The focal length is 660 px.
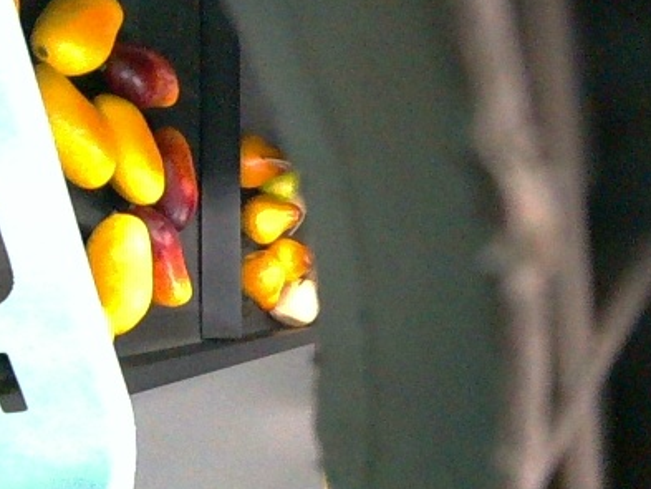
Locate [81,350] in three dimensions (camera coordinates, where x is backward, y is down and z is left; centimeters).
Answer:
(-21.7, 3.4, 7.8)

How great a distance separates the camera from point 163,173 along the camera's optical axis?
67.9cm

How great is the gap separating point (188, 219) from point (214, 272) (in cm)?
10.9

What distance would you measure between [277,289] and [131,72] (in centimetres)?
32.9

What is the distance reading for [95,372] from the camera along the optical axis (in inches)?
8.63

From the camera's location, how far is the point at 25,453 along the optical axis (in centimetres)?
23.4

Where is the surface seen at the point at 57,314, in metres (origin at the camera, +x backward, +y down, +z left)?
(-0.214, 0.022, 0.084)

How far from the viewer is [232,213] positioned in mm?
814

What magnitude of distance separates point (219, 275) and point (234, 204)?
0.088 meters

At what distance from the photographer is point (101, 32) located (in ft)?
1.956

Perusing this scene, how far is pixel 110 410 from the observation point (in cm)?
22.3

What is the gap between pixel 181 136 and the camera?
717mm

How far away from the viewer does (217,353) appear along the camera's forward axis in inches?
30.35

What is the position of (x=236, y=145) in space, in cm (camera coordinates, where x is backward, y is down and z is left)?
(-81.5, -11.9, 10.7)

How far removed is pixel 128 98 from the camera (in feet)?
2.141
